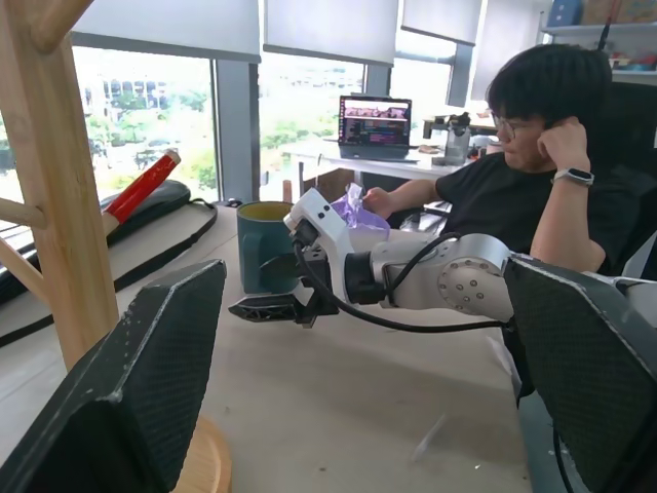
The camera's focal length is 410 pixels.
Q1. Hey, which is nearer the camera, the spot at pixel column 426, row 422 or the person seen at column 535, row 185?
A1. the spot at pixel column 426, row 422

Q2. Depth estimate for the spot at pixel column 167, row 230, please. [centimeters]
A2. approximately 63.1 centimetres

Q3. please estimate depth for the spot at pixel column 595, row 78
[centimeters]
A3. approximately 76.4 centimetres

